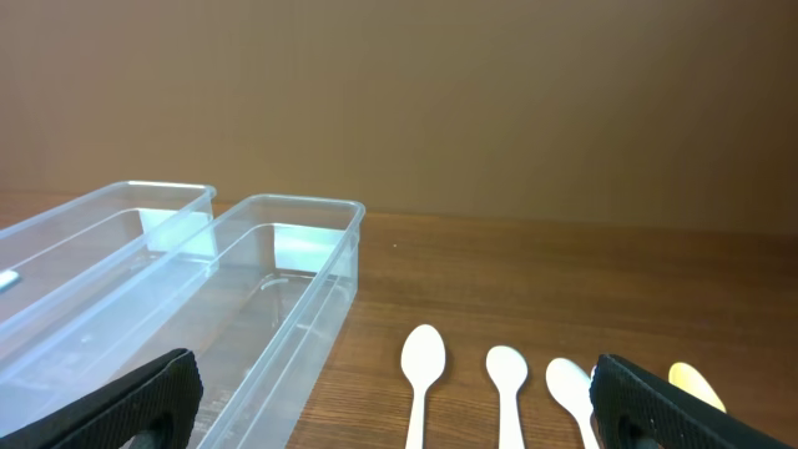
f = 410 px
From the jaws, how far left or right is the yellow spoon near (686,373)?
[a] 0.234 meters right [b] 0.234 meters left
a
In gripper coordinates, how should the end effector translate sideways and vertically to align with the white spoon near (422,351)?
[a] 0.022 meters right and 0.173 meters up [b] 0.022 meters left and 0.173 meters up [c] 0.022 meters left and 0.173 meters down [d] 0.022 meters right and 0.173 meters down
d
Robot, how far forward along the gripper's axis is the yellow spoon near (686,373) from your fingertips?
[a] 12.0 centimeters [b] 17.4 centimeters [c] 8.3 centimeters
b
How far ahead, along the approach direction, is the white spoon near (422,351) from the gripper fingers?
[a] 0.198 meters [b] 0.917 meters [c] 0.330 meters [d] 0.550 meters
a
